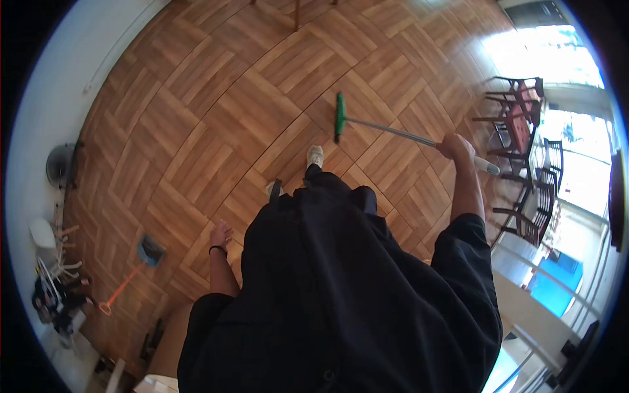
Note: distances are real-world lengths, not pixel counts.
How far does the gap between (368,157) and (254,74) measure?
1.002 meters

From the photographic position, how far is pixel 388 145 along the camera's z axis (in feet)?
4.651

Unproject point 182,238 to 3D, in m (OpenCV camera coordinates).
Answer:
(-1.031, 0.295, 1.323)

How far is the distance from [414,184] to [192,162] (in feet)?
5.696

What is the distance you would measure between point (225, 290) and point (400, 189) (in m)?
1.478

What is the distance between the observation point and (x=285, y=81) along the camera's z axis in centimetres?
118.5

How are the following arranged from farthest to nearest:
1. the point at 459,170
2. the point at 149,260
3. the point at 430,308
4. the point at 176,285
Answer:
the point at 176,285 → the point at 149,260 → the point at 459,170 → the point at 430,308

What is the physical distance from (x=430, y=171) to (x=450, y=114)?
629 mm

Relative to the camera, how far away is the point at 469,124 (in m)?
1.574

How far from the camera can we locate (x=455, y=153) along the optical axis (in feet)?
1.146

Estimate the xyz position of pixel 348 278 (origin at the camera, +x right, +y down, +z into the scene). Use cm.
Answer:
(4.1, 9.4, 23.1)

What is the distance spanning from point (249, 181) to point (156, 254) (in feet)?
3.528

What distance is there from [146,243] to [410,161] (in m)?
2.315

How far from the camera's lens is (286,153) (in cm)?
129.7

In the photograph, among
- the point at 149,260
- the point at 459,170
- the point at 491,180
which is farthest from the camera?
the point at 491,180

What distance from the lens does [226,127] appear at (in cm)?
117.7

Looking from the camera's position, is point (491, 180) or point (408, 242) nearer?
point (408, 242)

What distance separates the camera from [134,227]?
120.4 cm

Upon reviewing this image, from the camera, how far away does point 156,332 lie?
1580 millimetres

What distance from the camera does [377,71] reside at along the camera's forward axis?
4.124ft

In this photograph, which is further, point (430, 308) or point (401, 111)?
point (401, 111)

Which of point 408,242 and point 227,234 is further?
point 408,242

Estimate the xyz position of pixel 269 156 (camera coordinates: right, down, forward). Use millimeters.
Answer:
(-297, -290, 1283)
